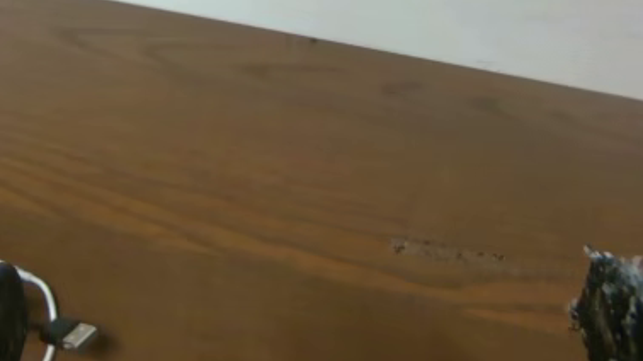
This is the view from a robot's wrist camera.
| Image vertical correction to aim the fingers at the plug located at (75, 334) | Down |
